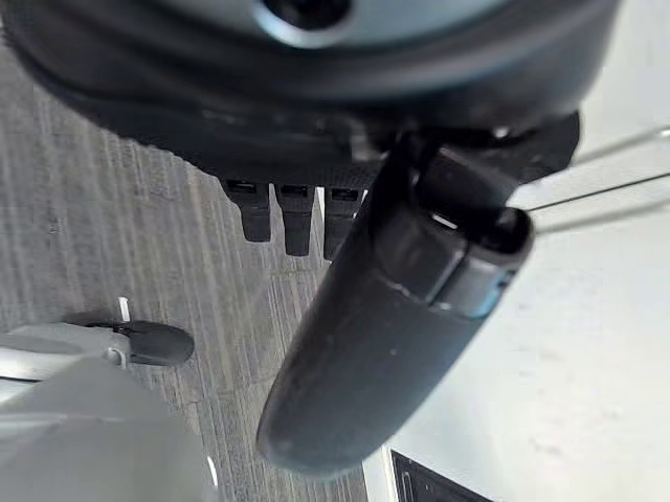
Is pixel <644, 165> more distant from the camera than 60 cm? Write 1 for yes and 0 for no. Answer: 0
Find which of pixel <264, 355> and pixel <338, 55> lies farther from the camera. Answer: Pixel <264, 355>
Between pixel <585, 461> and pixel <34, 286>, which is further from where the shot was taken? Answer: Pixel <34, 286>
